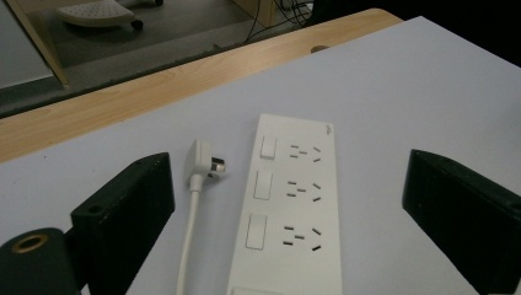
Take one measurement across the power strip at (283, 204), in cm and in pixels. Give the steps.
Physical size: about 8.4 cm
Endpoints: (243, 204), (337, 204)
Apparent size = 337 - 243 = 94 px
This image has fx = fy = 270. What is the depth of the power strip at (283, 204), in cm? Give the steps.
Depth = focal length * physical size / apparent size = 270 * 8.4 / 94 = 24.1 cm
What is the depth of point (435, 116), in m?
0.361
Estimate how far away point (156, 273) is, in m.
0.216
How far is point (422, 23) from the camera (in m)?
0.524
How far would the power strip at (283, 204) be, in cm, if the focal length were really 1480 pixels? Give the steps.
Depth = focal length * physical size / apparent size = 1480 * 8.4 / 94 = 132.3 cm
